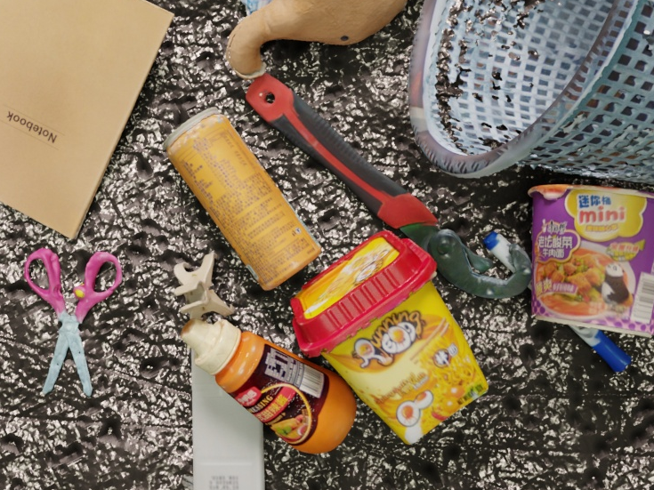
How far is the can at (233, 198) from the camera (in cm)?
65.6
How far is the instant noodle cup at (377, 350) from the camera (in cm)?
62.1
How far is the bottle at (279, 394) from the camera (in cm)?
62.8
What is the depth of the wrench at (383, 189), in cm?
66.0
